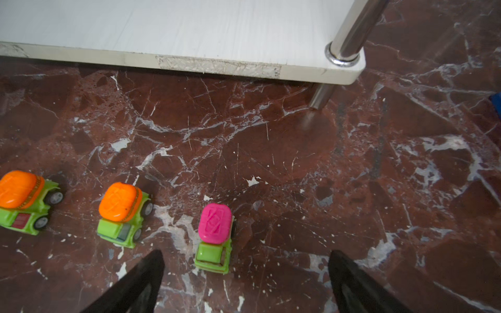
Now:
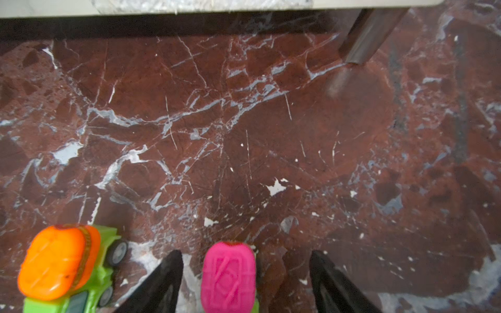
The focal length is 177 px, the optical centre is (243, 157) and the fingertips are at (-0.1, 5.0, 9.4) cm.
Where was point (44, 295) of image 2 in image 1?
[113, 217]
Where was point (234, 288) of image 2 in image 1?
[217, 224]
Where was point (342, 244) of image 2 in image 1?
[290, 221]
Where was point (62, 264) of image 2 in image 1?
[124, 201]
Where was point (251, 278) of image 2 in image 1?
[228, 222]
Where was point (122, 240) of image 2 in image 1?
[150, 202]
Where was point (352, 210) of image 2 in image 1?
[300, 201]
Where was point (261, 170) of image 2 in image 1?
[244, 170]
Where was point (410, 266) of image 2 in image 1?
[331, 240]
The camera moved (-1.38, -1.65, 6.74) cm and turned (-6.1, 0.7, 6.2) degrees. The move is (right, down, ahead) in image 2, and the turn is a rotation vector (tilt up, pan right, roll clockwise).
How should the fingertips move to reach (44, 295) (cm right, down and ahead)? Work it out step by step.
In image 1: (113, 217)
Lens distortion: small
Without the rotation = (113, 217) rotated by (6.1, -0.7, -6.2) degrees = (120, 210)
Shift in y = 210 - 295 = -85 px
Pixels from centre = 210 - 157 = 53 px
Depth = (focal length * move down - pixels from centre * move ahead) / shift = (177 * (-1.65) - 53 * 6.74) / (-85) = (-292.05 - 357.22) / (-85) = -649.27 / (-85) = 7.6 cm
Right of the camera ~ -8.7 cm
Down from the camera ~ 5.6 cm
From the fingertips = (right, down, depth) - fingertips = (-8.7, 5.6, 7.6) - (-0.1, 5.0, 9.4) = (-8.6, 0.6, -1.8) cm
Between the fingers? no
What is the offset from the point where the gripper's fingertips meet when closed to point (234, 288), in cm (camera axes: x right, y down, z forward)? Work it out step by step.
In image 1: (217, 224)
Lens distortion: small
Without the rotation = (217, 224) rotated by (6.1, -0.7, -6.2) degrees = (222, 206)
Shift in y = 206 - 288 = -82 px
Pixels from centre = 206 - 157 = 49 px
Depth = (focal length * move down - pixels from centre * move ahead) / shift = (177 * (-1.65) - 49 * 6.74) / (-82) = (-292.05 - 330.26) / (-82) = -622.31 / (-82) = 7.6 cm
Right of the camera ~ -0.4 cm
Down from the camera ~ 5.3 cm
From the fingertips = (right, down, depth) - fingertips = (-0.4, 5.3, 7.6) - (-0.1, 5.0, 9.4) = (-0.3, 0.3, -1.8) cm
Between the fingers? yes
